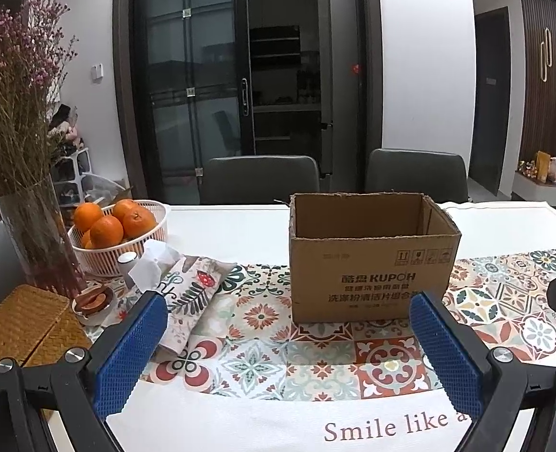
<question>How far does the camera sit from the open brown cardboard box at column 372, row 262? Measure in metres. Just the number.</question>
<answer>0.36</answer>
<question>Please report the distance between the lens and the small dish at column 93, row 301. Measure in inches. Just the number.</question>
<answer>17</answer>
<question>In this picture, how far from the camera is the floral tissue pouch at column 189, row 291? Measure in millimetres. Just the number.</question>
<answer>424</answer>
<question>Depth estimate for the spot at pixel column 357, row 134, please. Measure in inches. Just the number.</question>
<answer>67</answer>
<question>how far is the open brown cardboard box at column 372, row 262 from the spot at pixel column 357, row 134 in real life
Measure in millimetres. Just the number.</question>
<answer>1513</answer>
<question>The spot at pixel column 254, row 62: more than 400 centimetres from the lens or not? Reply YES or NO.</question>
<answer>NO</answer>
